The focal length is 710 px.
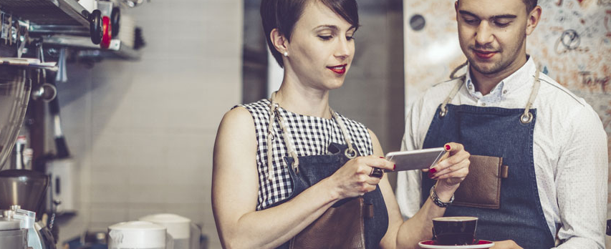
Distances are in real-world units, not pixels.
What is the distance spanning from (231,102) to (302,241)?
1987 millimetres

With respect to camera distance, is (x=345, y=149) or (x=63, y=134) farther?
(x=63, y=134)

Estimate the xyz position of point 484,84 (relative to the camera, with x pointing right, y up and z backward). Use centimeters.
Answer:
(57, 13, -226)

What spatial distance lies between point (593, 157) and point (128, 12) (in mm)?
2458

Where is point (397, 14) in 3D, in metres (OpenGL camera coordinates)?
(0.51, 0.62, -3.99)

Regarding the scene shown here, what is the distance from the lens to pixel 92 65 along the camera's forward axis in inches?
139

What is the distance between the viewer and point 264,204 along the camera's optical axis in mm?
1830

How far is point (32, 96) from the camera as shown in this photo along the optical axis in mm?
2160

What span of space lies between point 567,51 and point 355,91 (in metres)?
1.21

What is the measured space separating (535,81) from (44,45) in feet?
5.44

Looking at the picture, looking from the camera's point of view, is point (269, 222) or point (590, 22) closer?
point (269, 222)

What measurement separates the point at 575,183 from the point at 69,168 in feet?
7.78

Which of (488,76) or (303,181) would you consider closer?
(303,181)

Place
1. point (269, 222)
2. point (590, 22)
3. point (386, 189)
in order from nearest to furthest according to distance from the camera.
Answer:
point (269, 222) < point (386, 189) < point (590, 22)

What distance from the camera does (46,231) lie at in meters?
1.75

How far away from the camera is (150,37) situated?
12.1 ft

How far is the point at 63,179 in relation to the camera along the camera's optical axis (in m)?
3.42

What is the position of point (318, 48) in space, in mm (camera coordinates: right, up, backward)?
(34, 201, -1866)

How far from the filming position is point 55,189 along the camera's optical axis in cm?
335

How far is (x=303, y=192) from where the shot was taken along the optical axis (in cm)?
174

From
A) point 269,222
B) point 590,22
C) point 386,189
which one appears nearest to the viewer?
point 269,222

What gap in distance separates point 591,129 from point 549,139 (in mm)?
119

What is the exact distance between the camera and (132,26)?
3.25 m
